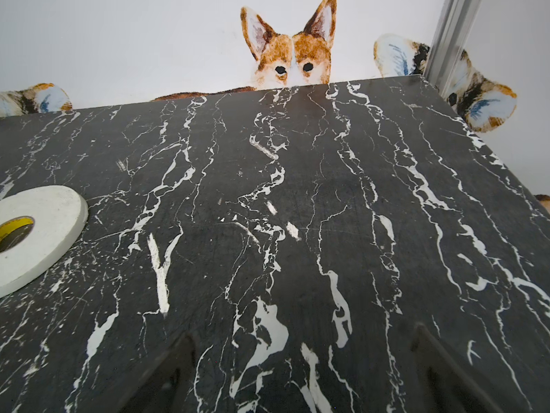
Check: the white tape roll lies to the left of the end effector? Write 1 for yes and 0 for no.
1
For this image, determine the depth of the white tape roll.
about 23.8 centimeters
